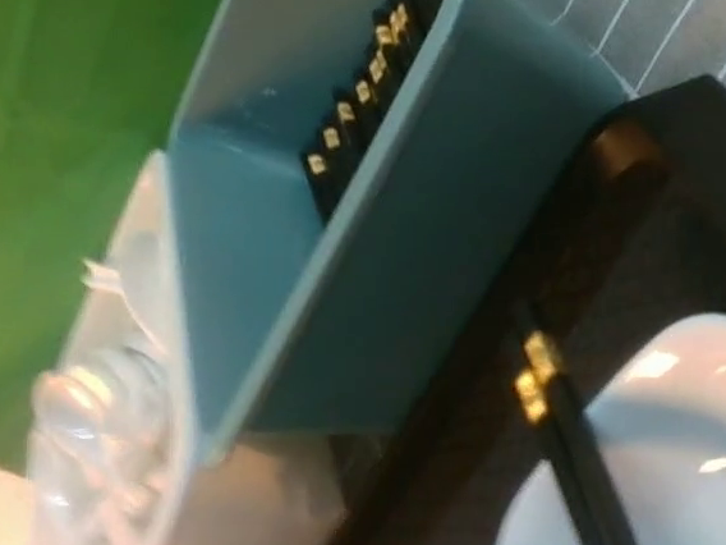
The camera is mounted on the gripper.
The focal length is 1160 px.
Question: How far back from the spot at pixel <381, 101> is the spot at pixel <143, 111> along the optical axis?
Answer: 93 millimetres.

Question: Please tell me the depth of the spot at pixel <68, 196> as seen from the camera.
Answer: 698 millimetres.

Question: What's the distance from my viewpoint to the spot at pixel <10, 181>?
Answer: 687 millimetres.

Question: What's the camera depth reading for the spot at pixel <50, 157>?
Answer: 684 millimetres.

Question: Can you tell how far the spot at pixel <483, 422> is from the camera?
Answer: 423 millimetres.

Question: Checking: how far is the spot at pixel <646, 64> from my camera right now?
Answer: 413 millimetres.

